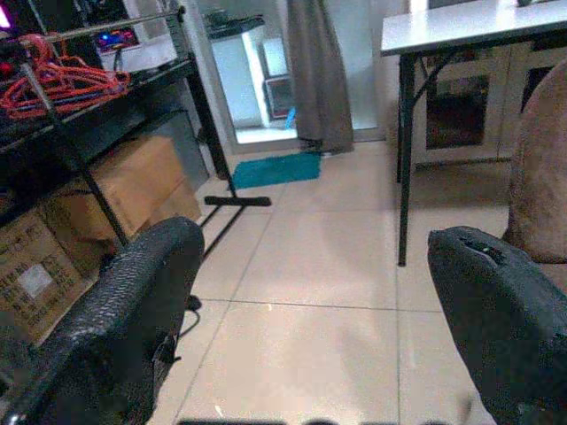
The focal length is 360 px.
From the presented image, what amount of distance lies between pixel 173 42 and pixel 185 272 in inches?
62.78

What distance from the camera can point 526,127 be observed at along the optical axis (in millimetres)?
608

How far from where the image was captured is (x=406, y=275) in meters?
1.138

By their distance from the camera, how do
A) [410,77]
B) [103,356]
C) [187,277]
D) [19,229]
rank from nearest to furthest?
[103,356]
[187,277]
[410,77]
[19,229]

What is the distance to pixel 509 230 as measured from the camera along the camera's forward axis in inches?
25.41

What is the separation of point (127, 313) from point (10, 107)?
3.811 feet

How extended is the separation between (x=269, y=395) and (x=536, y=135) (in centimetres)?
81.1

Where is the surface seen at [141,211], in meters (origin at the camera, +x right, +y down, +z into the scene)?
(-0.535, -0.010, 1.300)

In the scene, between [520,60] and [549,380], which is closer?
[549,380]

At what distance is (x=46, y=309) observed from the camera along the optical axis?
123.1 centimetres

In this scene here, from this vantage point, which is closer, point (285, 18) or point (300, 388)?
point (300, 388)

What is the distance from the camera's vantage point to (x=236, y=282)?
4.141 feet

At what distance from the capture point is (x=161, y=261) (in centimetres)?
7.2

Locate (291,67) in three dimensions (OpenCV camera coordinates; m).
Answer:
(0.010, -0.687, 1.684)

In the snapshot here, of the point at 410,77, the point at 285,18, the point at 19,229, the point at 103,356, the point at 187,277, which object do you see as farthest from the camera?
the point at 285,18

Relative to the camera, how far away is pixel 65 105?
94.0cm

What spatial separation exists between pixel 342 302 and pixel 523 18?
860 millimetres

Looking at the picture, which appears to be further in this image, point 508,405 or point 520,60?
point 520,60

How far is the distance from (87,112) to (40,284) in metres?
0.613

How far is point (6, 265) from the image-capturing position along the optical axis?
3.676ft

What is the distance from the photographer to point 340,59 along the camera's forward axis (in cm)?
162.1

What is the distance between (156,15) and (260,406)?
4.110ft

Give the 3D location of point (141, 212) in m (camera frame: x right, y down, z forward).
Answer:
(-0.535, -0.004, 1.300)
